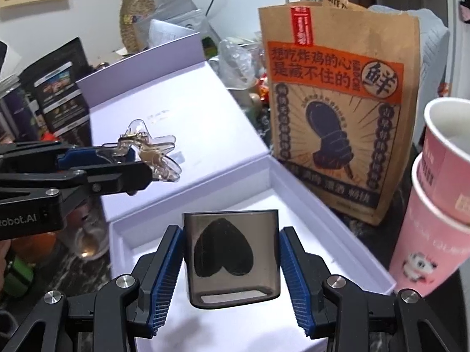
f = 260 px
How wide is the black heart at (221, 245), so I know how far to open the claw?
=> 2.3 cm.
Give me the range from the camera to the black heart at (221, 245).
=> 10.2 cm.
